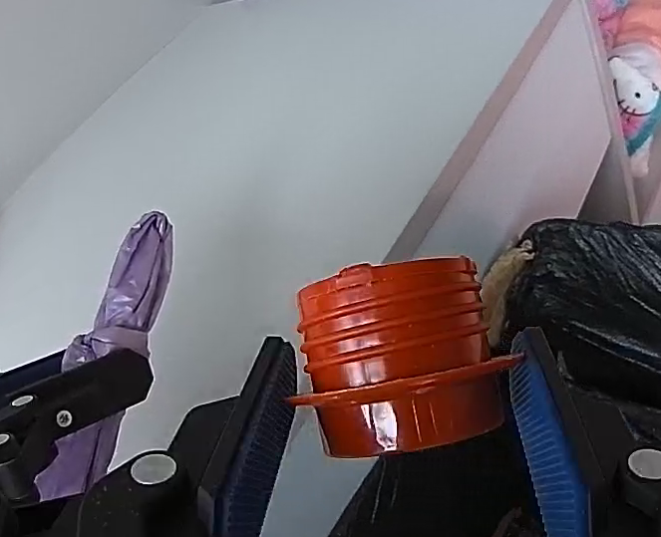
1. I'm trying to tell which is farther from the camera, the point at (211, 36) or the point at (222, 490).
the point at (211, 36)
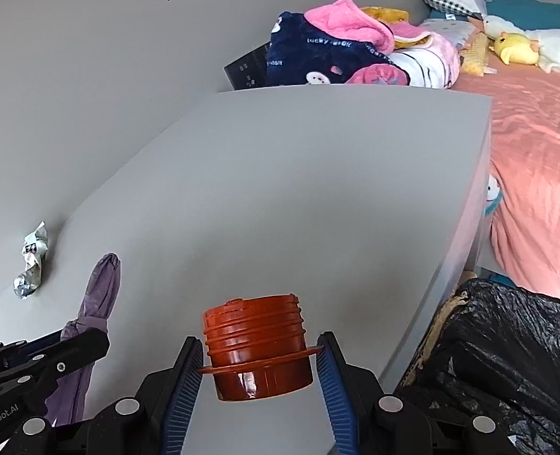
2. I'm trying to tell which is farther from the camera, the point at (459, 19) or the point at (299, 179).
the point at (459, 19)
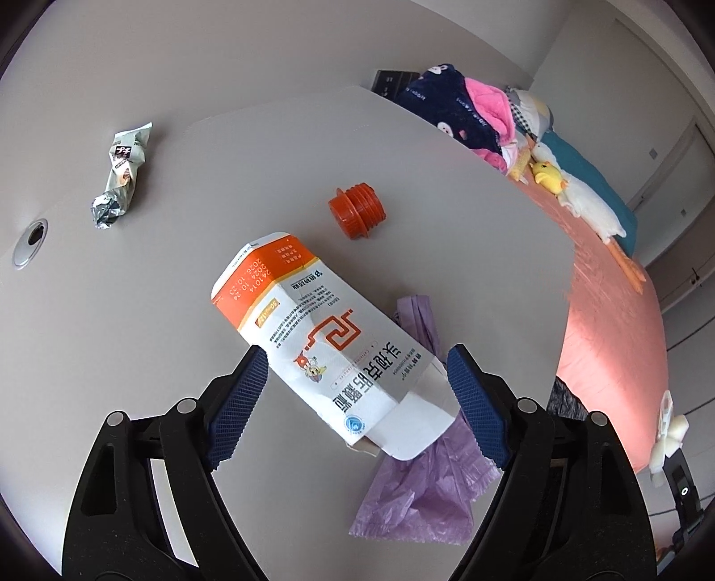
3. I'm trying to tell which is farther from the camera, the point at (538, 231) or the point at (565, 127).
the point at (565, 127)
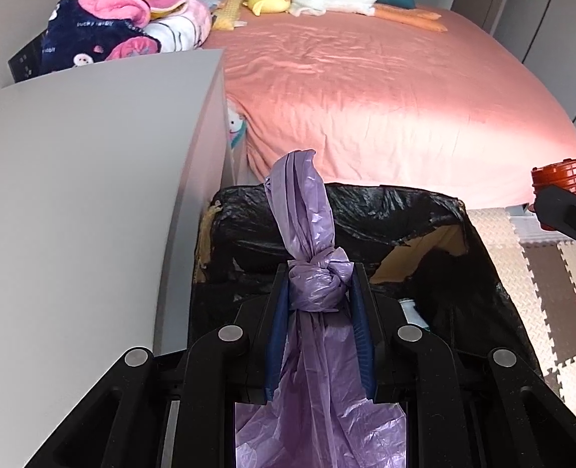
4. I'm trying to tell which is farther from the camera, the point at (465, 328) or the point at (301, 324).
the point at (465, 328)
